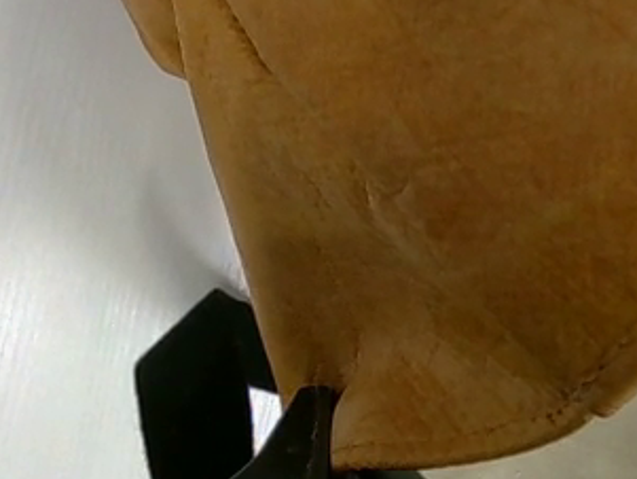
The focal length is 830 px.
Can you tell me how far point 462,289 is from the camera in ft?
0.424

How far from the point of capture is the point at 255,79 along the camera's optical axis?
0.152 m

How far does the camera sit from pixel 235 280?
0.336 metres

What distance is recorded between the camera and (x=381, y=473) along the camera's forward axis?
102mm

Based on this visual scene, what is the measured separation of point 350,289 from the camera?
0.468ft

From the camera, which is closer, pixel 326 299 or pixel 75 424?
pixel 326 299

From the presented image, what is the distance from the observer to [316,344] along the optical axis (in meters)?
0.143

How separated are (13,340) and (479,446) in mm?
247

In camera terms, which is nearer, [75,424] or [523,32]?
[523,32]

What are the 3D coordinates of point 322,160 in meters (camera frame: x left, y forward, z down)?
(0.000, 0.145, -0.013)

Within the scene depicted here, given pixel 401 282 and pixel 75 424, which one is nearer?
pixel 401 282

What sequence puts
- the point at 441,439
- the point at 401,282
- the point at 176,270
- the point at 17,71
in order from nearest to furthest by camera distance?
the point at 441,439, the point at 401,282, the point at 17,71, the point at 176,270

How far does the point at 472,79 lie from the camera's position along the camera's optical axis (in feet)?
0.434

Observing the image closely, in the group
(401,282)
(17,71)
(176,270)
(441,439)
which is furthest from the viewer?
(176,270)

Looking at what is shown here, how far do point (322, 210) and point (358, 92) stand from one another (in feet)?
0.068

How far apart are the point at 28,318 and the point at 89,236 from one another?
0.039m

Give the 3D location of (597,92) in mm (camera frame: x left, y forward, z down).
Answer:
(-41, 124, -22)

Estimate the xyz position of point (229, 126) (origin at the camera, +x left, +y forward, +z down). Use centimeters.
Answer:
(1.7, 15.5, -2.0)

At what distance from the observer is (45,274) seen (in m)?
0.312

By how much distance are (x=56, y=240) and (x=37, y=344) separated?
42 mm

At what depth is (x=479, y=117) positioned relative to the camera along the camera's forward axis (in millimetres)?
131

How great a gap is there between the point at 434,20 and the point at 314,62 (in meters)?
0.023

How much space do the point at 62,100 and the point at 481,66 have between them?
0.673 feet
